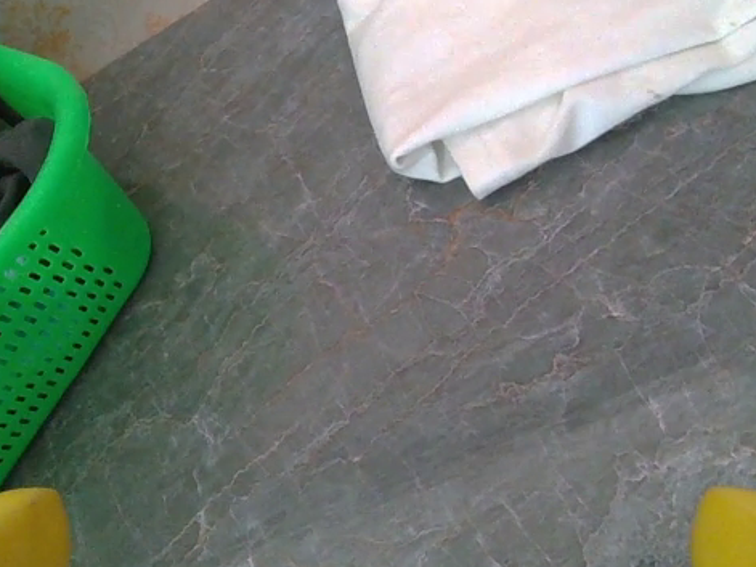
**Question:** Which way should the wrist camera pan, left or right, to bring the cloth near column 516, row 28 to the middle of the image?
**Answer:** Right

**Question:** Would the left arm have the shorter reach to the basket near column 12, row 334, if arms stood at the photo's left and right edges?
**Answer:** Yes

